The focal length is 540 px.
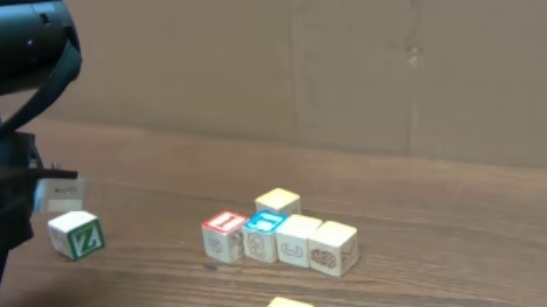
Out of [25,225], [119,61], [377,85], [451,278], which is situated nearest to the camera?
[25,225]

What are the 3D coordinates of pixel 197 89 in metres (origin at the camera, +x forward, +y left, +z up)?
(0.741, 0.096, 0.083)

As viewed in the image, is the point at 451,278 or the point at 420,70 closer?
the point at 451,278

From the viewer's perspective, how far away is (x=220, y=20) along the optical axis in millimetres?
685

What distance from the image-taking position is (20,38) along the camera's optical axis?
0.311 m

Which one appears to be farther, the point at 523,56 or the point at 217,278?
the point at 523,56

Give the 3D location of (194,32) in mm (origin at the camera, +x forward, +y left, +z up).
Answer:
(710, 96, 153)

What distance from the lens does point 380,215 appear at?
50.8 centimetres

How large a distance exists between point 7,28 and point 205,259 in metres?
0.241

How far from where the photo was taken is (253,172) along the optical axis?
0.628 m

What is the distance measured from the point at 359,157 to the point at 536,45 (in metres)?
0.235

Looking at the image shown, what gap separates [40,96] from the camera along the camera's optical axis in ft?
1.096

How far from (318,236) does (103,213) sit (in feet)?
0.819

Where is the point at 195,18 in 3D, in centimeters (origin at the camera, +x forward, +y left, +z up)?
(70.2, 9.2, 16.7)

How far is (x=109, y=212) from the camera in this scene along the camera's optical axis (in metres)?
0.571

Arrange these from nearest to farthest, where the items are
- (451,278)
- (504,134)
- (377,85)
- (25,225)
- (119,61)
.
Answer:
1. (25,225)
2. (451,278)
3. (504,134)
4. (377,85)
5. (119,61)

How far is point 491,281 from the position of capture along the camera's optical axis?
39.4 cm

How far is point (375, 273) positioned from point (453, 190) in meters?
0.166

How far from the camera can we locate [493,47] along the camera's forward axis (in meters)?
0.539

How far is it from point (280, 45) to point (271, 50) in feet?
0.044

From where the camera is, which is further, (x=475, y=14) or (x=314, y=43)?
(x=314, y=43)

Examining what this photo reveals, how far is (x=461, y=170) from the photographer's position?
57.8 cm

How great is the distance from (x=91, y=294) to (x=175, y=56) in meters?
0.379
